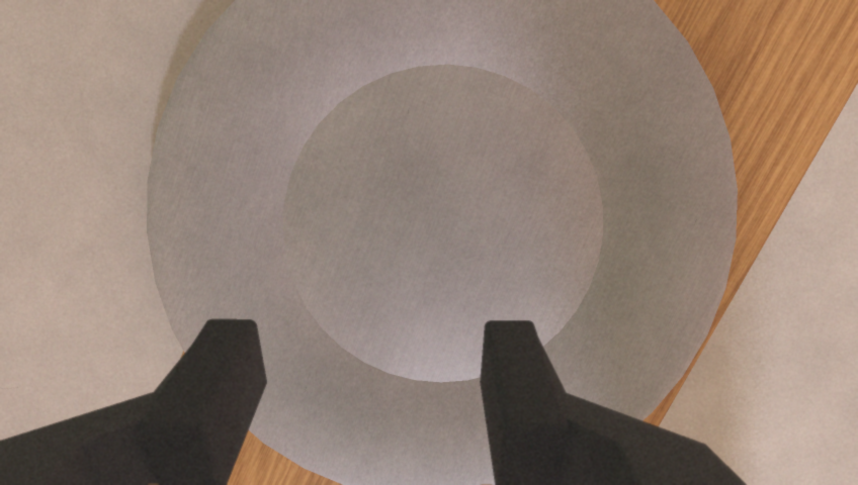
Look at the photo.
range to the plate at pixel 440,213 from gripper tips (cm): 13.0
range to the spot at 14,229 from gripper tips (cm): 22.1
range to the spot at 623,219 from gripper tips (cm): 16.4
range to the spot at 486,310 from gripper tips (cm): 13.8
